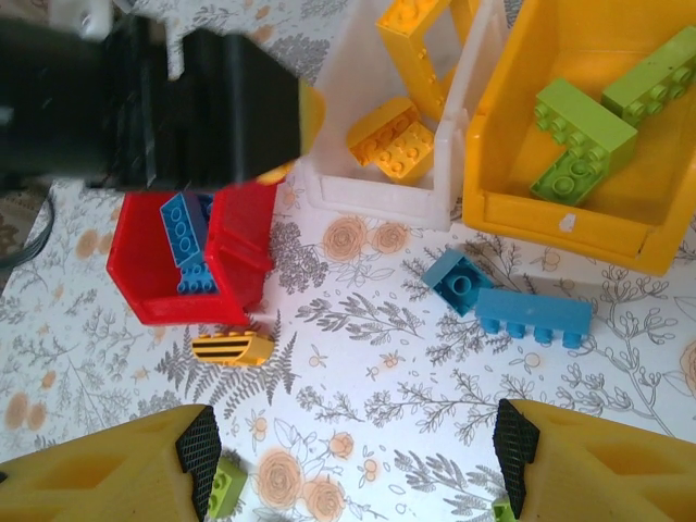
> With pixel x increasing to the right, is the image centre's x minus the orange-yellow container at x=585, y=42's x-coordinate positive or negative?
negative
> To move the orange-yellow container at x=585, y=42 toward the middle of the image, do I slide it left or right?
left
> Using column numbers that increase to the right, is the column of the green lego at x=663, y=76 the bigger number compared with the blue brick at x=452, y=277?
yes
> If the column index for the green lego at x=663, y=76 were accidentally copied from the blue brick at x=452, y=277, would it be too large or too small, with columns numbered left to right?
too small
